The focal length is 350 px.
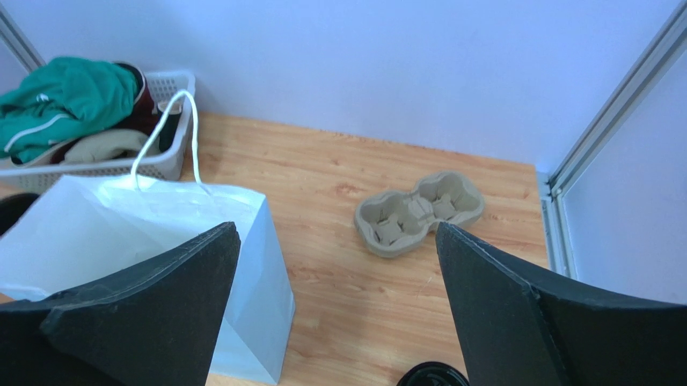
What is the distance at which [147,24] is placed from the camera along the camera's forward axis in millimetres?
665

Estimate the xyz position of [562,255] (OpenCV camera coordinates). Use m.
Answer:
(0.391, 0.113, 0.601)

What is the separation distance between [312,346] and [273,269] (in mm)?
191

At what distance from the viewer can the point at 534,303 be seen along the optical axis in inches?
2.96

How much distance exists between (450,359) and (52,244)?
1.621 ft

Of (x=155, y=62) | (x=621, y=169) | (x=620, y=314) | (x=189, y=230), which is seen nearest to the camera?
(x=620, y=314)

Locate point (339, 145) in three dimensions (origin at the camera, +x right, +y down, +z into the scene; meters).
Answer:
(0.001, -0.098, 0.740)

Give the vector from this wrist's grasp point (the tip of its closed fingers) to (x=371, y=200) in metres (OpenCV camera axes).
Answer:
(0.054, -0.003, 0.420)

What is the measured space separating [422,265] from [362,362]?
179 mm

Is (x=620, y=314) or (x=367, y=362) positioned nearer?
(x=620, y=314)

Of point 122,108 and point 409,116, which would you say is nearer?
point 122,108

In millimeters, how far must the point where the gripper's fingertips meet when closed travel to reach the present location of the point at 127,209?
320

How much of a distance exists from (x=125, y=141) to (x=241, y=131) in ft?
0.808

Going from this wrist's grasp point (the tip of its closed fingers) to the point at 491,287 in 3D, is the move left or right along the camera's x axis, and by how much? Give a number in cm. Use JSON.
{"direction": "right", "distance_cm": 4.3}

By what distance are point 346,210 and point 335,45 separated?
0.966 ft

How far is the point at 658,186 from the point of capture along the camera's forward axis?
0.468m

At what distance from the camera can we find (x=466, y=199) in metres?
0.589

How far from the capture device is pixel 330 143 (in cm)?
74.4

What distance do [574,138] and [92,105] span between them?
828 mm

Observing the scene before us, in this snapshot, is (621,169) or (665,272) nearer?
(665,272)

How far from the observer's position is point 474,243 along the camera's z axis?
114mm

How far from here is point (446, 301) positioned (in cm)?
53.1

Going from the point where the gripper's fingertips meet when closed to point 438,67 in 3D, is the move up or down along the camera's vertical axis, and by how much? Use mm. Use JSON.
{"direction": "up", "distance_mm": 230}

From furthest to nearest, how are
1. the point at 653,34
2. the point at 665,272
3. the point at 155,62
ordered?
the point at 155,62, the point at 653,34, the point at 665,272

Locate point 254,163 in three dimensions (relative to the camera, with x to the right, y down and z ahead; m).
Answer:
(-0.173, -0.058, 0.709)

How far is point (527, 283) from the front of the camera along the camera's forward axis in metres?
0.081

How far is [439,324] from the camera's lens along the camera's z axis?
50.9cm
